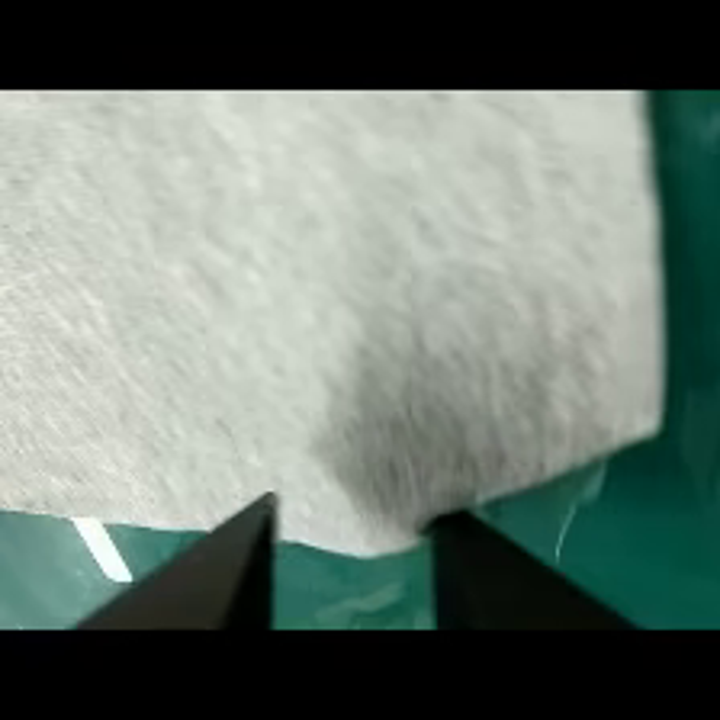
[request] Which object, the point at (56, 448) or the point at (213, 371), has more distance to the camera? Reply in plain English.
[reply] Measured from the camera, the farther of the point at (56, 448) and the point at (213, 371) is the point at (56, 448).
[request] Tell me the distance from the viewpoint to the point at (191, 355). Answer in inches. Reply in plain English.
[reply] The z-distance from the camera to the point at (191, 355) is 6.8 inches.
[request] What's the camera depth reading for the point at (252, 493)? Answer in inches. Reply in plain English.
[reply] Measured from the camera, the point at (252, 493) is 7.7 inches away.
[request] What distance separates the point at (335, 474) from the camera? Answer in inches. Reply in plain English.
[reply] Seen from the camera, the point at (335, 474) lies at a depth of 7.1 inches.
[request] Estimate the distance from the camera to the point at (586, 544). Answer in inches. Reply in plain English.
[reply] The photo places the point at (586, 544) at a depth of 6.9 inches.
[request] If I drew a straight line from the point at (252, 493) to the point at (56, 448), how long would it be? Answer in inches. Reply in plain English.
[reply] Straight-line distance, the point at (252, 493) to the point at (56, 448): 2.3 inches.
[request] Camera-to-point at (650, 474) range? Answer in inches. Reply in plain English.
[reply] The depth of the point at (650, 474) is 6.2 inches.
